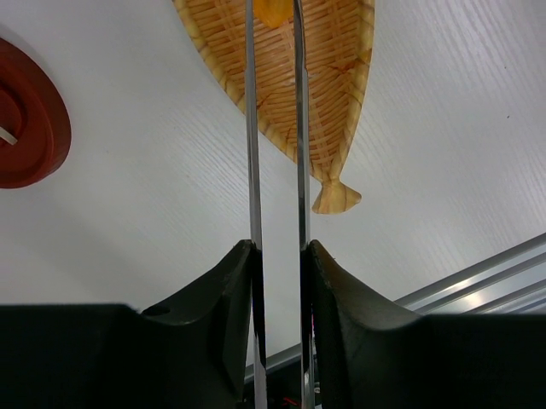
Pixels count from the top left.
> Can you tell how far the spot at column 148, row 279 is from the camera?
about 32.9 centimeters
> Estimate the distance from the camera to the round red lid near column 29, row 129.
about 24.1 centimeters
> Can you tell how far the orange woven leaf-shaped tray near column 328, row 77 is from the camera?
about 20.6 centimeters
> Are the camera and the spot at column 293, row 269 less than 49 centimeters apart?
yep
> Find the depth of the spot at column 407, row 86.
about 22.3 centimeters
